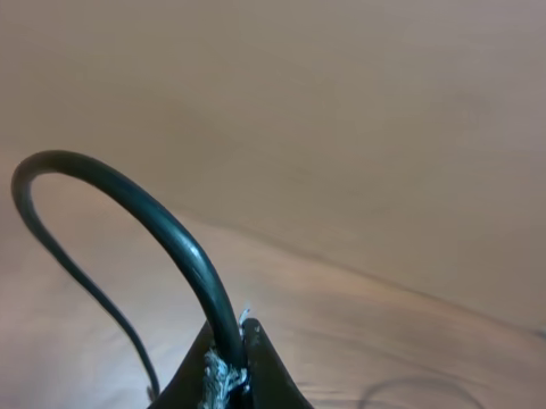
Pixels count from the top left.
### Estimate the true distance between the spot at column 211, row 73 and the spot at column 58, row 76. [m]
0.218 meters.

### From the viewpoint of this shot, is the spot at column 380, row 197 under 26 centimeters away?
No.

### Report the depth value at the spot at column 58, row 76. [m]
0.488 meters.

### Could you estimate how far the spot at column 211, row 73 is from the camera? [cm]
47.6 centimeters.

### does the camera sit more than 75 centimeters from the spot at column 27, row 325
No.

